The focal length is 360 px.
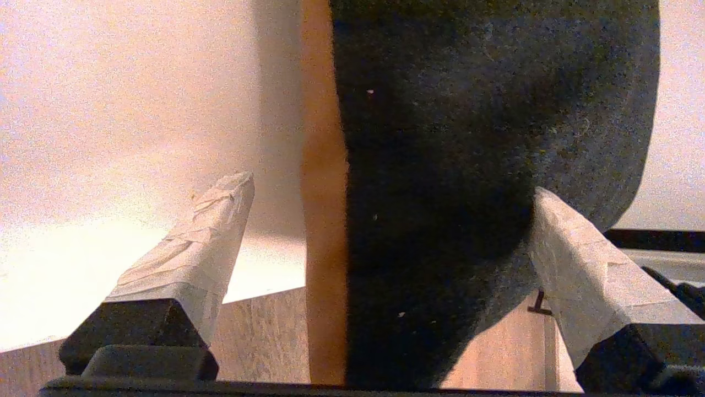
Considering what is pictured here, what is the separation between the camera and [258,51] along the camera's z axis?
0.17 meters

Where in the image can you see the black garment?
(473, 138)

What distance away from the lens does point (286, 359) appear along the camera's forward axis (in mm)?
763
